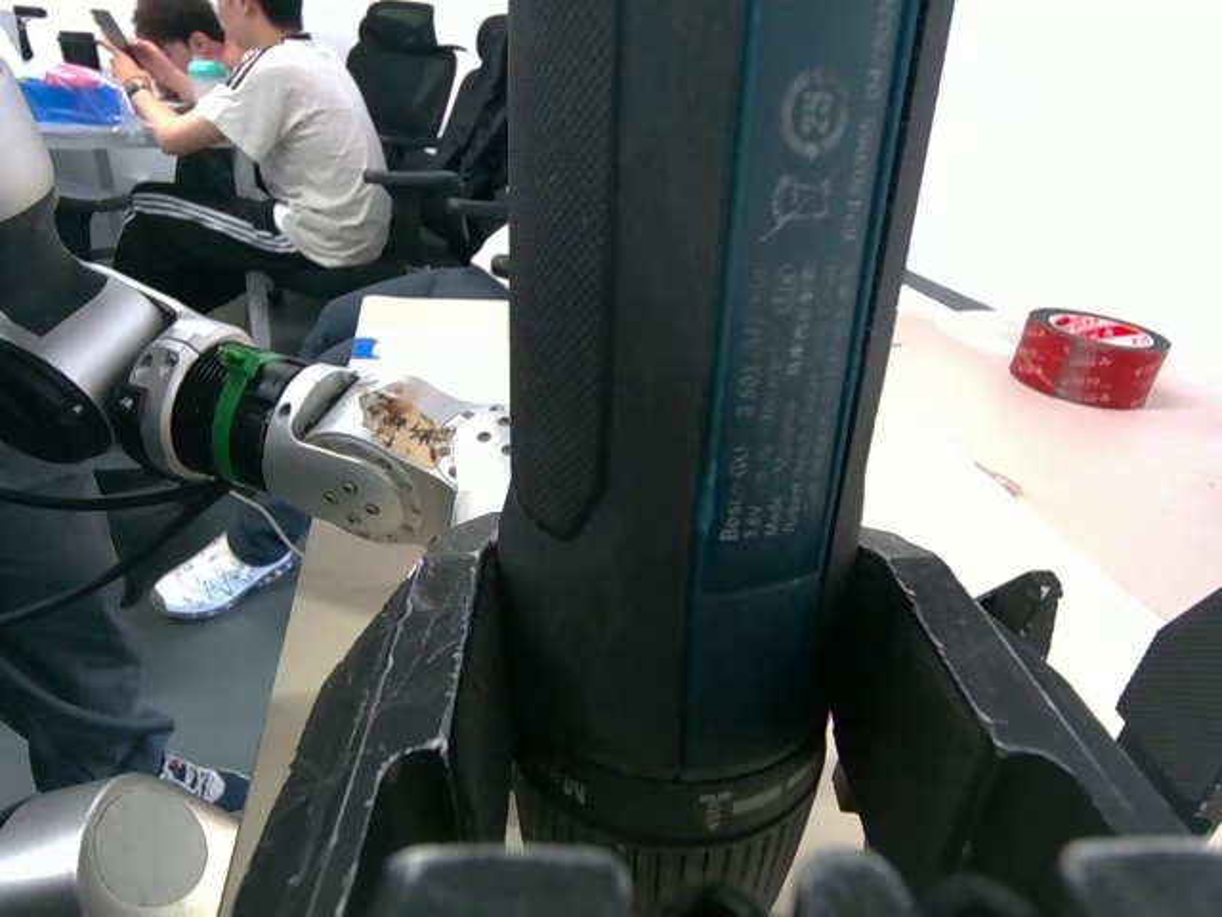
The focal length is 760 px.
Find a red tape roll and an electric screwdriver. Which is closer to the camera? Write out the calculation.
Red tape roll: pixel (1079, 358), depth ~ 58.9 cm
Electric screwdriver: pixel (711, 153), depth ~ 5.5 cm
Depths: 5.5 < 58.9
Answer: electric screwdriver
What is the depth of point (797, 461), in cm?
6.3
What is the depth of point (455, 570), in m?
0.072
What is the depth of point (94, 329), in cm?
28.0
